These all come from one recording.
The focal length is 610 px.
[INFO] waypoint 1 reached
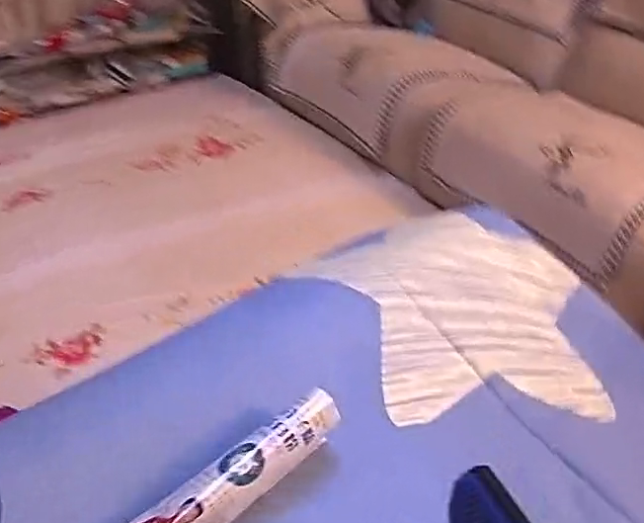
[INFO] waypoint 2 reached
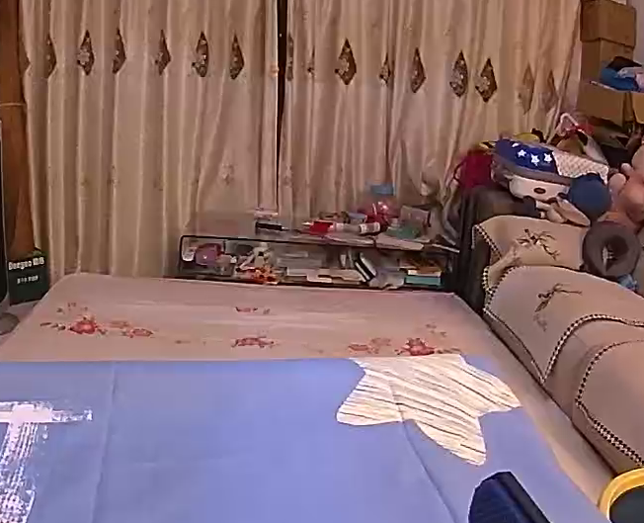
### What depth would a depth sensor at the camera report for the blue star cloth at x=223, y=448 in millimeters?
483 mm

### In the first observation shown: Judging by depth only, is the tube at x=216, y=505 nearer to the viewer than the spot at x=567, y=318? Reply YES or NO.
YES

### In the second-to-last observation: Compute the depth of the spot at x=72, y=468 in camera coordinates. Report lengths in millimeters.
254 mm

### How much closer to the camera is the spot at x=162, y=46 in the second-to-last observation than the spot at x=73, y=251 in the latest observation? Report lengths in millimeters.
591 mm

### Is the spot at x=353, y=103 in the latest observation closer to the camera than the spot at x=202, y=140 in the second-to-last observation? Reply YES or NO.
NO

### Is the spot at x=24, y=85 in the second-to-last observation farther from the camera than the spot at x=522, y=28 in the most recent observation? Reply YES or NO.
NO

